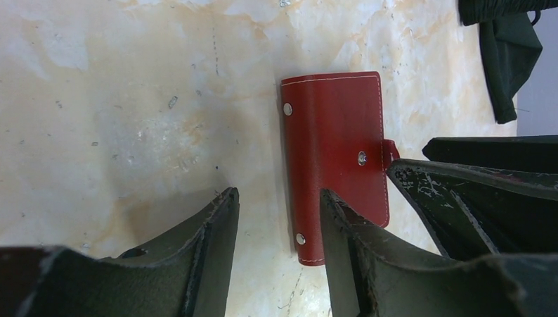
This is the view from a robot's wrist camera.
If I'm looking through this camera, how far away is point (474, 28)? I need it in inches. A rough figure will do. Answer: 13 in.
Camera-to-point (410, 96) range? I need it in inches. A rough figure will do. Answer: 10 in.
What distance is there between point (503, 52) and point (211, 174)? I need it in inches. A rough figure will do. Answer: 17 in.
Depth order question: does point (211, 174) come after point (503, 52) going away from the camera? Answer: No.
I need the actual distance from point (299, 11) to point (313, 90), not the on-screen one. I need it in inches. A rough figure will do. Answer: 2 in.
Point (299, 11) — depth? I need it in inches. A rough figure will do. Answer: 7 in.
